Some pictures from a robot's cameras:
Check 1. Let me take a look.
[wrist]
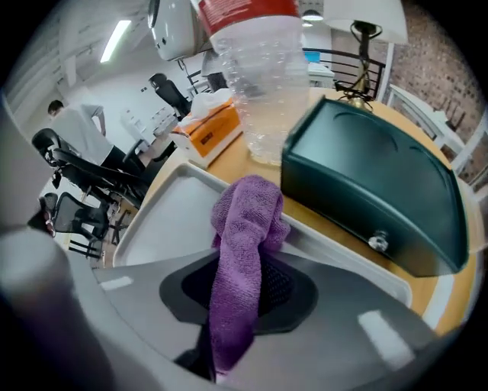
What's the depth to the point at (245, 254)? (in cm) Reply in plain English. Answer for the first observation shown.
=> It's roughly 8.3 cm from the lens.
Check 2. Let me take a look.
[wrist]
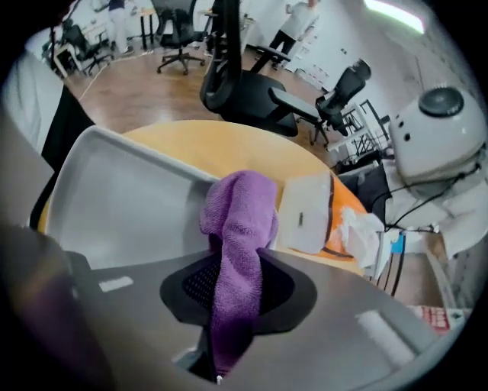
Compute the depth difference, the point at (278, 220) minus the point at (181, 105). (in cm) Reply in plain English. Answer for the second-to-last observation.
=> That's about -106.7 cm.
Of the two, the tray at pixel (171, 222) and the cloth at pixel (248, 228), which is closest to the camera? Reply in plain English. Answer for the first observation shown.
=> The cloth, it seems.
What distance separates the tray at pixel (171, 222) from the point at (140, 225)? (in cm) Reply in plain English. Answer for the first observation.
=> I'd say 7.8 cm.
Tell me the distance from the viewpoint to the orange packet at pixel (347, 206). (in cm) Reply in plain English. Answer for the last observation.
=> The camera is 10.6 cm from the orange packet at pixel (347, 206).
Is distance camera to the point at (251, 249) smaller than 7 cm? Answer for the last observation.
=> nope
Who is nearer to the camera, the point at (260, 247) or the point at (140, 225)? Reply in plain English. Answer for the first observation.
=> The point at (260, 247) sits closer.
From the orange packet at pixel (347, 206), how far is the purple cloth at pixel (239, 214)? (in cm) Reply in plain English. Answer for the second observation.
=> That's roughly 12.4 cm.
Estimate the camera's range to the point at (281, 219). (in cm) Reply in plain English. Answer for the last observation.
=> Maybe 15.9 cm.
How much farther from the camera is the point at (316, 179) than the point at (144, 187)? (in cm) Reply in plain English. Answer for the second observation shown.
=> The point at (316, 179) is 3.7 cm farther back.
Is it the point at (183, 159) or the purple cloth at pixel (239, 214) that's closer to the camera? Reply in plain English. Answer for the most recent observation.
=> the purple cloth at pixel (239, 214)
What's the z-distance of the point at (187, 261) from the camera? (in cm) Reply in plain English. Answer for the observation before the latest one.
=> Roughly 7.0 cm.
